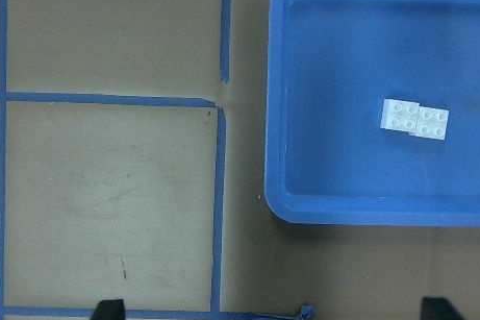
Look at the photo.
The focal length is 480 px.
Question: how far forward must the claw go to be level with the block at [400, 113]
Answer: 366mm

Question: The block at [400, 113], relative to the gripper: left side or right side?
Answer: right

